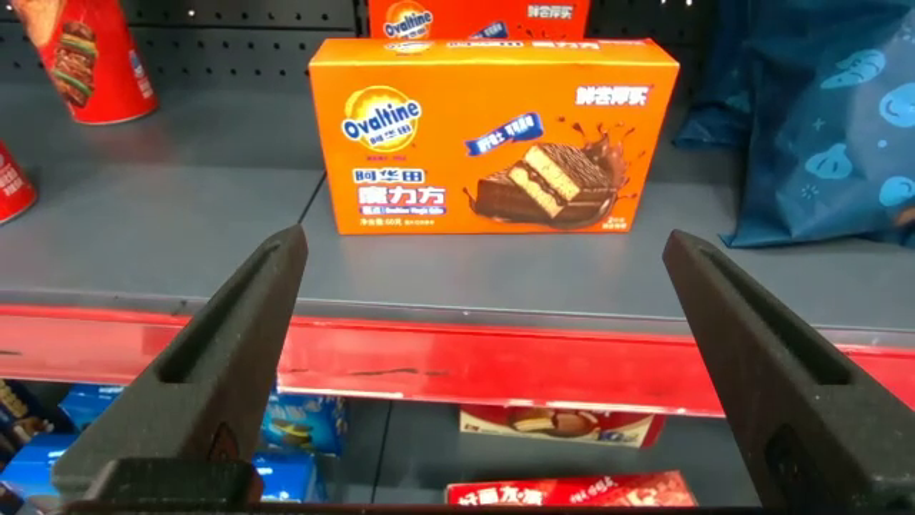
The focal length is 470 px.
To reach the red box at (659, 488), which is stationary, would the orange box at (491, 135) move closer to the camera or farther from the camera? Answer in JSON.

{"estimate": "farther"}

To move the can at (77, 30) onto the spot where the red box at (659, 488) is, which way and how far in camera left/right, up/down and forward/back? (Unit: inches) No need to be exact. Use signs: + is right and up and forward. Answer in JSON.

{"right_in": 20, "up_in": -17, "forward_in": 5}

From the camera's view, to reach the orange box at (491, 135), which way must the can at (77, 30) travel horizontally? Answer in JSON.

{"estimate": "right"}

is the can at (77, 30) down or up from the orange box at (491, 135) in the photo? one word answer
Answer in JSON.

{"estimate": "up"}

